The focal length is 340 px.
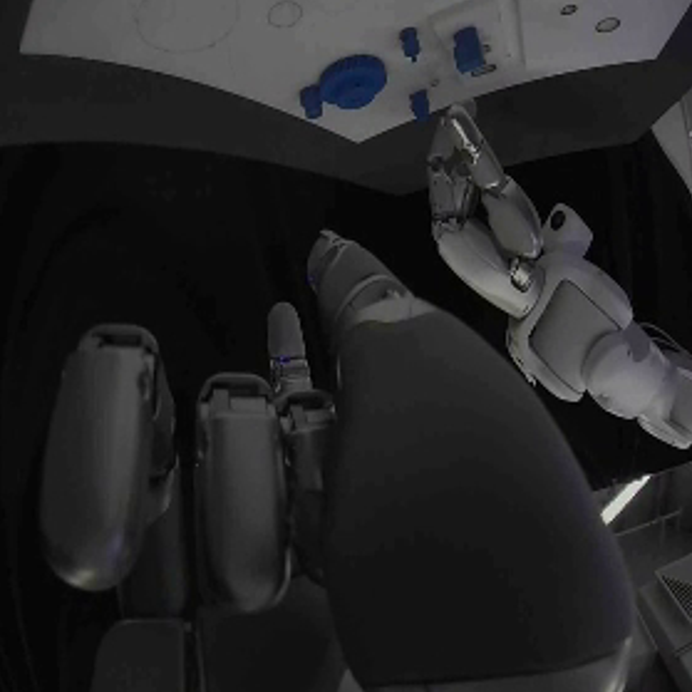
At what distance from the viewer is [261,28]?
0.19 metres

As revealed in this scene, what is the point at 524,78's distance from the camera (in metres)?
0.30

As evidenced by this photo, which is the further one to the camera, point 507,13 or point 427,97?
point 427,97

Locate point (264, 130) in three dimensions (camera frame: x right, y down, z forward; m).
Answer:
(-0.094, -0.196, 0.344)

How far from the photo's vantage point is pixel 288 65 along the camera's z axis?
23.8 centimetres

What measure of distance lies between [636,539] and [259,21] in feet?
11.35

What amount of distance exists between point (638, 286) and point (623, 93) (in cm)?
107.7

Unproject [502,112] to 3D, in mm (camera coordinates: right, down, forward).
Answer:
(220, -272, 402)

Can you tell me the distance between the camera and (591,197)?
1.03m

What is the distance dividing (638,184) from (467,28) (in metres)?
1.37

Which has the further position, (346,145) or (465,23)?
(346,145)

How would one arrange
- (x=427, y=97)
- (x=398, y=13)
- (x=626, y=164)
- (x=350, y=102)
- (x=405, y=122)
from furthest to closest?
1. (x=626, y=164)
2. (x=405, y=122)
3. (x=427, y=97)
4. (x=350, y=102)
5. (x=398, y=13)

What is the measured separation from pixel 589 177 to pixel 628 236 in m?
0.26

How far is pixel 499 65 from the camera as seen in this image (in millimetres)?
268

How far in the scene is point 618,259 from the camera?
102.9 centimetres

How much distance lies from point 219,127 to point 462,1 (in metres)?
0.25

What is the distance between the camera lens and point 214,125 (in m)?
0.30

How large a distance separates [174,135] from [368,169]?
38.2 centimetres

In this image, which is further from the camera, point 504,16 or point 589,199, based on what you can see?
point 589,199

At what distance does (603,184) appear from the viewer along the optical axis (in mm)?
1009

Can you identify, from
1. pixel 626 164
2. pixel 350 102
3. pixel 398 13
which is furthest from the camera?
pixel 626 164

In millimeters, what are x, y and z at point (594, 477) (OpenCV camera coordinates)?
(1014, 425, 1081)

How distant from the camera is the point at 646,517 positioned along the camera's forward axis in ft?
6.61
